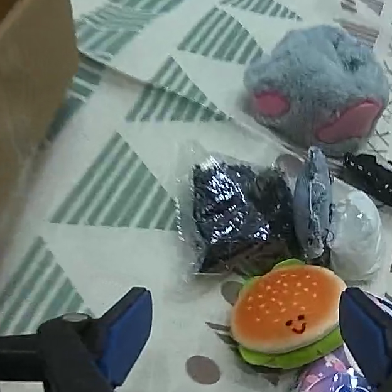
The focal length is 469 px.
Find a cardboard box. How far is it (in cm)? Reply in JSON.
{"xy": [1, 94], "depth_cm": 16.5}
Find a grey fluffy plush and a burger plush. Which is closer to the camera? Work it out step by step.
Grey fluffy plush: pixel (316, 87), depth ≈ 27.1 cm
Burger plush: pixel (289, 313), depth ≈ 20.6 cm
Comparison: 20.6 < 27.1
Closer to the camera: burger plush
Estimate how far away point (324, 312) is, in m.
0.205
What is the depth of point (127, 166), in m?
0.260
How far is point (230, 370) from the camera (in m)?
0.212
